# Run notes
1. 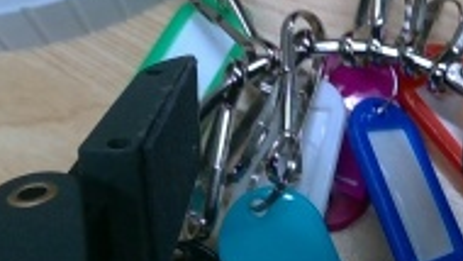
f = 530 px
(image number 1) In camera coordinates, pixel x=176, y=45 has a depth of 13.0 cm.
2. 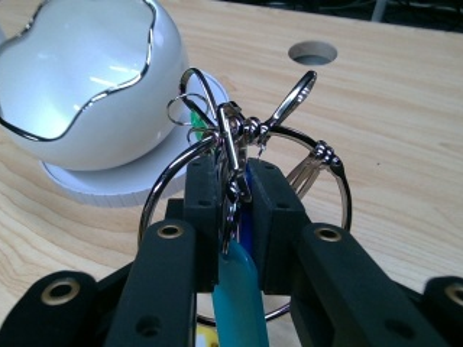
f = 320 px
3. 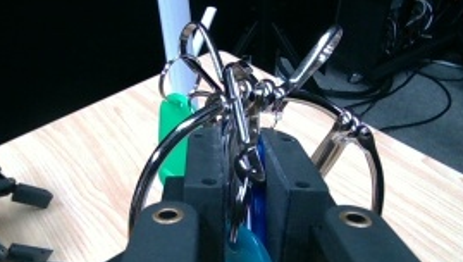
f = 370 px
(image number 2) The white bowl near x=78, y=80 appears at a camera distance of 24.8 cm.
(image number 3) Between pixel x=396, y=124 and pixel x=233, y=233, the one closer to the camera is pixel x=233, y=233.
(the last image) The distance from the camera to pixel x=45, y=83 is 99.5 cm.
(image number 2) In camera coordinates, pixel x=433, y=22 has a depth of 168.3 cm.
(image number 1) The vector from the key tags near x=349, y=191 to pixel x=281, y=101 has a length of 2.5 cm.
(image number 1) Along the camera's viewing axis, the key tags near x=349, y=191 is 11.6 cm out.
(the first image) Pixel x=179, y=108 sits 8.7 cm from the camera.
